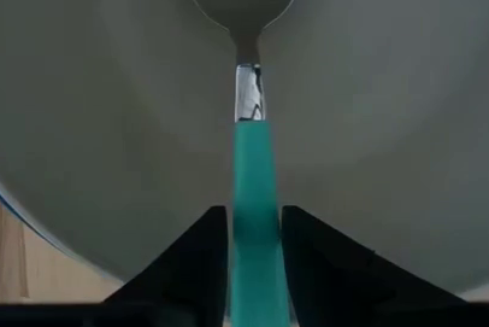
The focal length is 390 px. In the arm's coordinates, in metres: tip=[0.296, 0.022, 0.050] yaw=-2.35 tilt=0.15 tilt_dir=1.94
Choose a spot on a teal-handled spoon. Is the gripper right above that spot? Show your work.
Teal-handled spoon: at (252, 169)
Where the gripper would land: (257, 229)
Error right in the image ≈ -0.001 m
Error up in the image ≈ 0.018 m
Image right, in the arm's axes = (cos(yaw), sin(yaw)) = (cos(-2.35), sin(-2.35)) = (-0.703, -0.711)
Image up, in the arm's axes = (-sin(yaw), cos(yaw)) = (0.711, -0.703)
Move = error right × image right + error up × image up = -0.001 × (-0.703, -0.711) + 0.018 × (0.711, -0.703) = (0.014, -0.012) m
Target = tip + move = (0.296, 0.022) + (0.014, -0.012) = (0.310, 0.010) m
Length of the move = √(0.014² + (-0.012)²) = 0.018 m
Lined up (within 0.02 m)? 0.018 < 0.02, so yes
